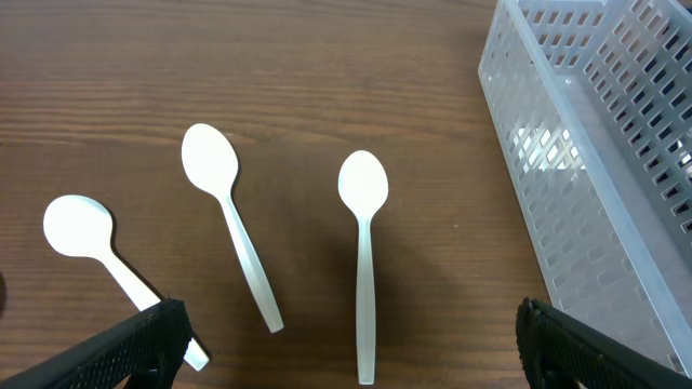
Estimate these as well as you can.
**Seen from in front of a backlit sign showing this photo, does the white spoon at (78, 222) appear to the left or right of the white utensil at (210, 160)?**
left

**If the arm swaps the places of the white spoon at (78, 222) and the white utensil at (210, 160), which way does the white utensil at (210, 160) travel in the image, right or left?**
left

